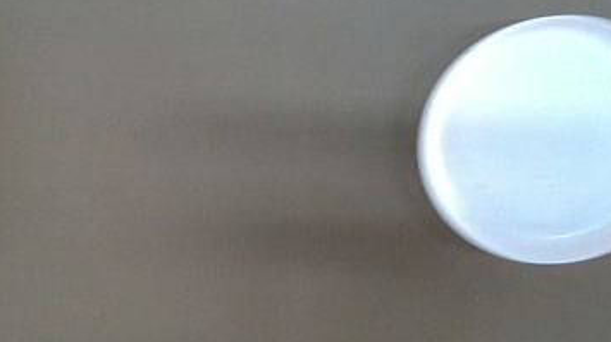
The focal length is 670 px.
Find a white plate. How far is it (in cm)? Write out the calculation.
Position in the image: (561, 129)
Edge pixels: (559, 16), (559, 262)
Span in the image = 262 − 16 = 246 px
Actual span ≈ 18.2 cm
Depth = focal length × actual span / span in the image = 670 × 18.2 / 246 = 49.6 cm
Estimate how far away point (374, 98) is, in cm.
51.5
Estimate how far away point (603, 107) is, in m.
0.478
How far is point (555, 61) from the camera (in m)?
0.478
